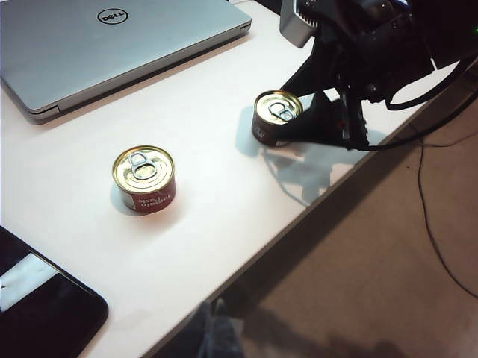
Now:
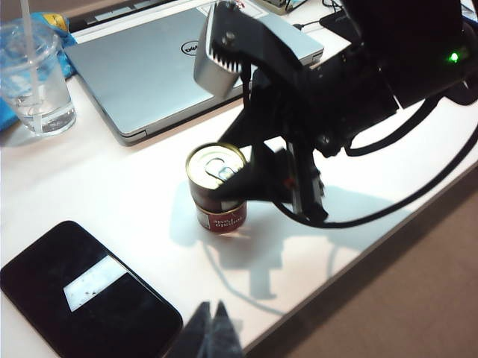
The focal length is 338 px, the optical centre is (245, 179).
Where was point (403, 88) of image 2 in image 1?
moved
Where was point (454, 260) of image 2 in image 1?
[383, 226]
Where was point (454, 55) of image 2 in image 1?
moved
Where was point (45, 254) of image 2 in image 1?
out of view
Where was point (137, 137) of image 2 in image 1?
[48, 114]
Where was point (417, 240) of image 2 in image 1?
[350, 210]
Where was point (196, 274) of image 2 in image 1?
[123, 257]
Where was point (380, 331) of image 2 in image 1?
[319, 297]
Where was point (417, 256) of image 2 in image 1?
[351, 224]
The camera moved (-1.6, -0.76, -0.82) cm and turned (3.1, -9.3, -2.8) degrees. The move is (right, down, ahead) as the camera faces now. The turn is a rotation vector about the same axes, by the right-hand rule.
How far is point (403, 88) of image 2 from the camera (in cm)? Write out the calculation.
Same point in image 1: it moved, so can't triangulate
Depth ≈ 21.0 cm
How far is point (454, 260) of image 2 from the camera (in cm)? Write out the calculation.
Same point in image 1: (383, 226)
Lens distortion: small
Corrected for the turn = (383, 226) rotated by (-3.1, 9.3, 2.8) degrees = (451, 259)
Shift in x = 451 - 454 = -3 px, too small to triangulate
Depth ≈ 112.9 cm
